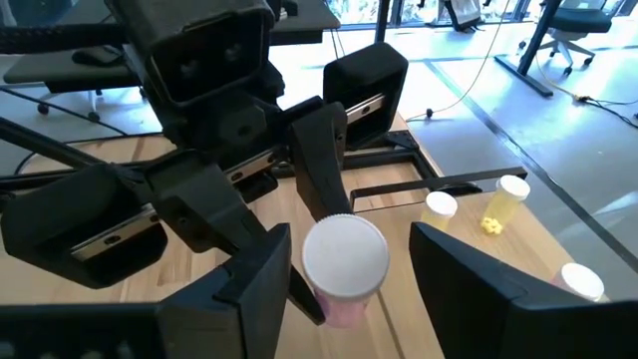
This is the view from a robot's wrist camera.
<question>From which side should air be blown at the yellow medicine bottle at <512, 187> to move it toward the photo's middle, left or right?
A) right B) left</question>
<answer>A</answer>
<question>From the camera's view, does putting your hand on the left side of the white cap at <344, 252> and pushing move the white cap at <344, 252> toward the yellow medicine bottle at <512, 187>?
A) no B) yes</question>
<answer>B</answer>
